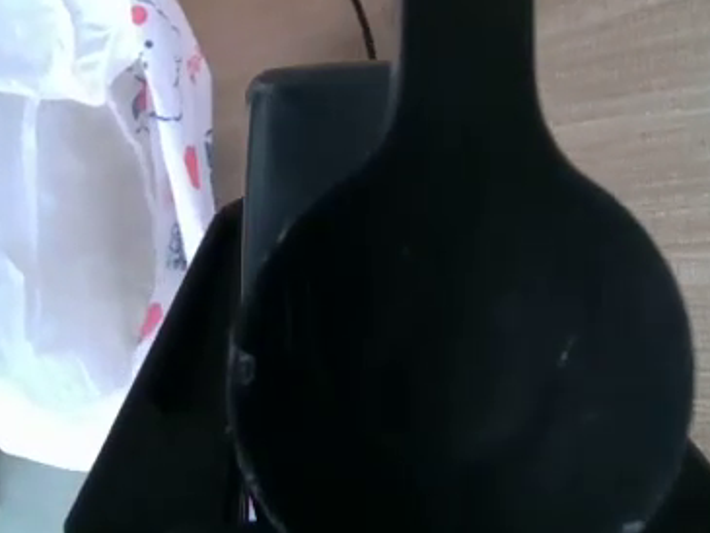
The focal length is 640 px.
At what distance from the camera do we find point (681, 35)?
1.018 feet

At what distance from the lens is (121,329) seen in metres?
0.50

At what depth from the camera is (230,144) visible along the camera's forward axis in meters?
0.46

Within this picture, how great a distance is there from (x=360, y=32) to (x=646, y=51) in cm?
16.7

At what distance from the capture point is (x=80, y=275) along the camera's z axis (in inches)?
19.31

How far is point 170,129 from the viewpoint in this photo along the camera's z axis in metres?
0.37

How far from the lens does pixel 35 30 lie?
1.377 ft

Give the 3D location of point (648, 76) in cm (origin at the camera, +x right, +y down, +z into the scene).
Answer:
(14.2, -9.2, 31.7)

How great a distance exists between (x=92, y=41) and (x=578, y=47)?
33.1 cm

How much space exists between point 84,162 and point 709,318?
0.43 meters

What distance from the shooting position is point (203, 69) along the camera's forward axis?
43.6cm

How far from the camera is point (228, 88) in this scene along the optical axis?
0.46 meters

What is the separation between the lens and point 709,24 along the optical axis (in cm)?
30.5

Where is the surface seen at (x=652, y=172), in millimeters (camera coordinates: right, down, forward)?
(142, -46, 315)

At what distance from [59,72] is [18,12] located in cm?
5.3

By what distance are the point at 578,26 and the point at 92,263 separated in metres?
0.38

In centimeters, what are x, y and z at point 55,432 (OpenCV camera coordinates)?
(-17.7, 9.8, 36.6)

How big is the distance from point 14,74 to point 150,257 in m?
0.16
